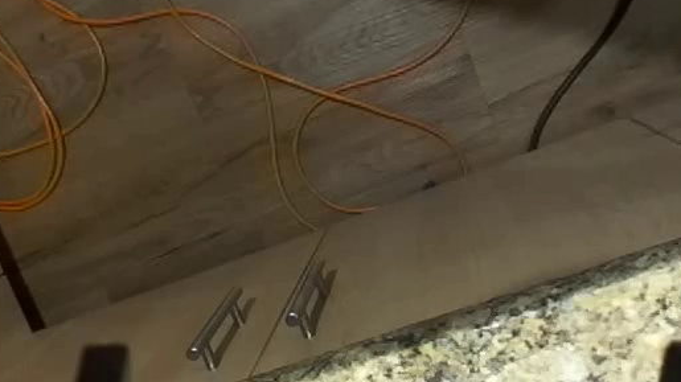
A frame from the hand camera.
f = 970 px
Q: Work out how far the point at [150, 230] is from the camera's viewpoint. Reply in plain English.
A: Roughly 1.49 meters.
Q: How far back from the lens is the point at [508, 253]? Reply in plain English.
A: Approximately 0.73 meters.
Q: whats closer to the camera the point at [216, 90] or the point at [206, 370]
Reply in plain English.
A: The point at [206, 370] sits closer.
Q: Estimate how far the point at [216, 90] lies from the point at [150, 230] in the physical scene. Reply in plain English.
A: Approximately 0.24 meters.
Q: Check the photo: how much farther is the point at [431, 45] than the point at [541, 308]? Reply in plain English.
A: Something like 0.83 meters.
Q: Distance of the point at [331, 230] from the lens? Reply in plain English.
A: About 1.37 meters.
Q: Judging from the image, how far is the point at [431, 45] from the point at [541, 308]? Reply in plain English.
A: roughly 0.88 meters
